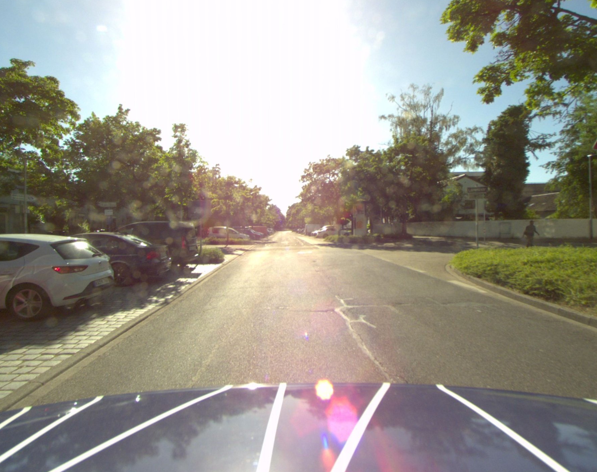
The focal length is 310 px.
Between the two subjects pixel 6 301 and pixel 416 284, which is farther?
pixel 416 284

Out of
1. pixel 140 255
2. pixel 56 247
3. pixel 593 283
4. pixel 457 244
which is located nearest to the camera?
pixel 56 247

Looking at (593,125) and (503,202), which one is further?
(503,202)

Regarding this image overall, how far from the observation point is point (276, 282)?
359 inches

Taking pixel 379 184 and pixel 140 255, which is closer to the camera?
pixel 140 255

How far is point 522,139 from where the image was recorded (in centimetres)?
2777

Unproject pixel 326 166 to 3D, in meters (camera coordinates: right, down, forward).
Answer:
(2.76, -7.14, 31.77)

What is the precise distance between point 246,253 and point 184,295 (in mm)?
12006

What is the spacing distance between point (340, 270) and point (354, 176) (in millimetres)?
18100

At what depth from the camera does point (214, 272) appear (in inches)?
455

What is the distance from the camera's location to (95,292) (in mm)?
5558

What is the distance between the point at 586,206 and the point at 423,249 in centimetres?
2356

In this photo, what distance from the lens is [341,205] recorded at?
110 ft

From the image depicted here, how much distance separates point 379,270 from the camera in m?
10.9

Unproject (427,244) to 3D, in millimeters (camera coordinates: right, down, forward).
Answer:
(10008, 637, 24512)

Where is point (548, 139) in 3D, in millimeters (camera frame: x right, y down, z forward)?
(21294, -8288, 27241)

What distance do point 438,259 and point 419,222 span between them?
21.5 m

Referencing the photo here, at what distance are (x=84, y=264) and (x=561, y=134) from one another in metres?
39.6

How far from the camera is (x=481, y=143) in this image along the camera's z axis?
3767cm

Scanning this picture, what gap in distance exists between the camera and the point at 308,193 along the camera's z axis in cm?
3029

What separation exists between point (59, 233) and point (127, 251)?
22.6 metres

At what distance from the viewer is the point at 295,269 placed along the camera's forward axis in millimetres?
11696

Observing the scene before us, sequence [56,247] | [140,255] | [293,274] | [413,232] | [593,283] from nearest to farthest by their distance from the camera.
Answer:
[56,247] < [593,283] < [140,255] < [293,274] < [413,232]
